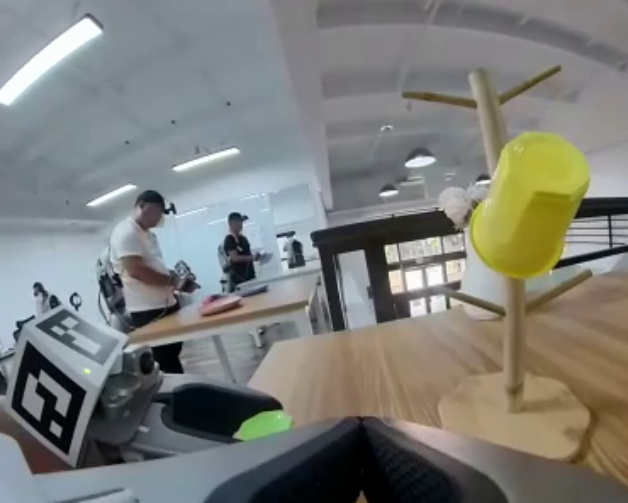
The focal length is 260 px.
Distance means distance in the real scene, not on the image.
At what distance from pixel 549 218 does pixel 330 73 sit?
15.064ft

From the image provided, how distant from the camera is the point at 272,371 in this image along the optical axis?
0.474m

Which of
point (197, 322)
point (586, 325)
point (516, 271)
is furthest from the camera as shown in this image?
point (197, 322)

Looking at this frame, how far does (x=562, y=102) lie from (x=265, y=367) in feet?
23.475

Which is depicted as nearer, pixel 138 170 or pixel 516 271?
pixel 516 271

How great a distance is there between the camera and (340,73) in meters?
3.770

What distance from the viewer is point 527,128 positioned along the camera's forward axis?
4971 millimetres

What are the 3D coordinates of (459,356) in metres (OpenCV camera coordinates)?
(0.231, 0.166, 0.347)

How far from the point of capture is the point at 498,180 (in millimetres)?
121

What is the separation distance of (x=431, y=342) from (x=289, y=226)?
5.284 m

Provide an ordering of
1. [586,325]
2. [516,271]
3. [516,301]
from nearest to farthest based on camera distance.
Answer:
[516,271]
[516,301]
[586,325]

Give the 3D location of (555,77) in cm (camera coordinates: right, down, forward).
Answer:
(433.4, -359.1, 315.9)

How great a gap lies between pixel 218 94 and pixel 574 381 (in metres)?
4.858

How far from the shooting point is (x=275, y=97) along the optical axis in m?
4.158

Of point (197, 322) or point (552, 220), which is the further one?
point (197, 322)

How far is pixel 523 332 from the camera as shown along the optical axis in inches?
6.83

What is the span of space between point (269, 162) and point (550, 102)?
6.291 metres

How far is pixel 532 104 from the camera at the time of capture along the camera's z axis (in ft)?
13.620

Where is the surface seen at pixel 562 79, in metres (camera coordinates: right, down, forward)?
(4.543, -3.637, 3.152)

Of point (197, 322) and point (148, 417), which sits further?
point (197, 322)

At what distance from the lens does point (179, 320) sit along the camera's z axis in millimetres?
1321

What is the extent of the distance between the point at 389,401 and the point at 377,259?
0.513m

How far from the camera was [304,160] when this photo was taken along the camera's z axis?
17.451 feet
